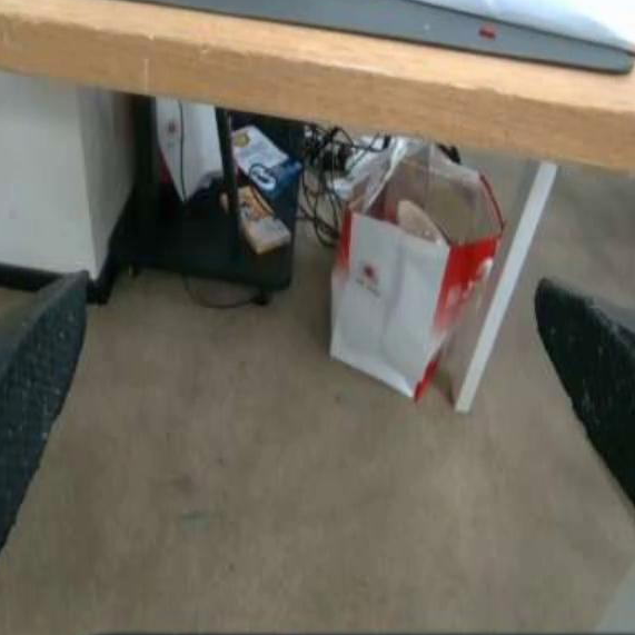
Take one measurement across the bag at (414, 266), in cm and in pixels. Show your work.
Real size ~ 27.6 cm
Opposite edges: (342, 228), (470, 297)
Size in the image = sqrt((470 - 342)**2 + (297 - 228)**2) = 145 px
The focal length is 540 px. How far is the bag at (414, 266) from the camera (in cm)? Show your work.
Distance = focal length * real size / size in the image = 540 * 27.6 / 145 = 102.8 cm
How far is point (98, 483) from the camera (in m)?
1.011
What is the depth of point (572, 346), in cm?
10.9
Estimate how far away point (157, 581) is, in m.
0.913
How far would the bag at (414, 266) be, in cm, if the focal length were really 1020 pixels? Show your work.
Distance = focal length * real size / size in the image = 1020 * 27.6 / 145 = 194.2 cm
